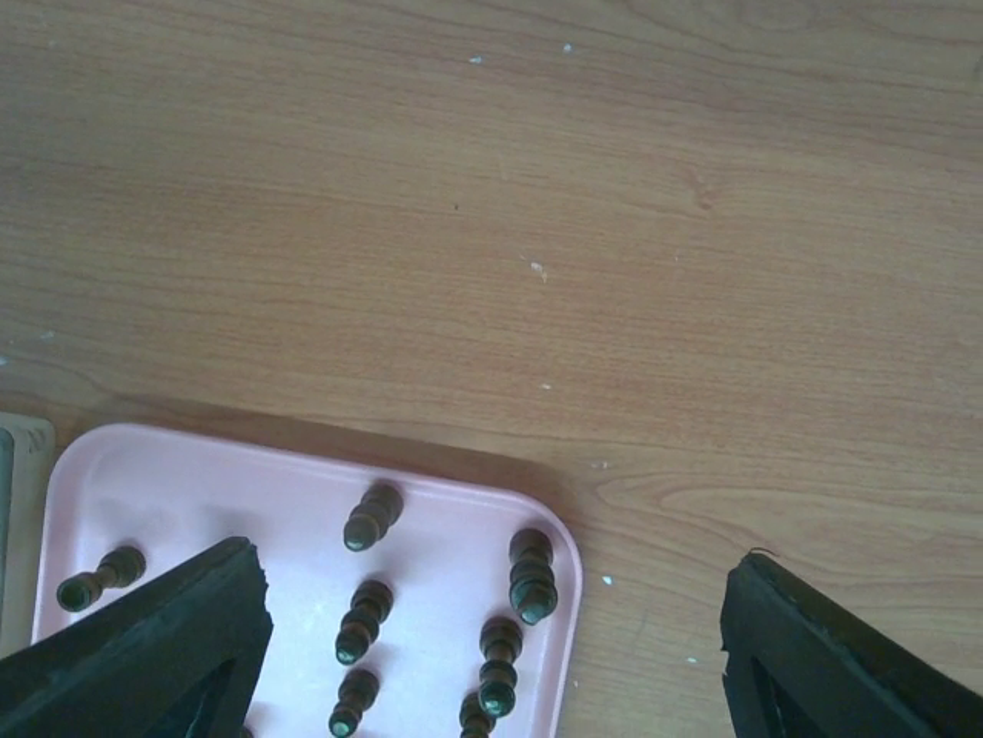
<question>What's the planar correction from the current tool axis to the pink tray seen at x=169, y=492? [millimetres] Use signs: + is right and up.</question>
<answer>[-140, -85]</answer>
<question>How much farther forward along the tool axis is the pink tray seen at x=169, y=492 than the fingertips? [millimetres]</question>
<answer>131</answer>
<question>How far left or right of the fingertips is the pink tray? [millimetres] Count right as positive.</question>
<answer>-140</answer>
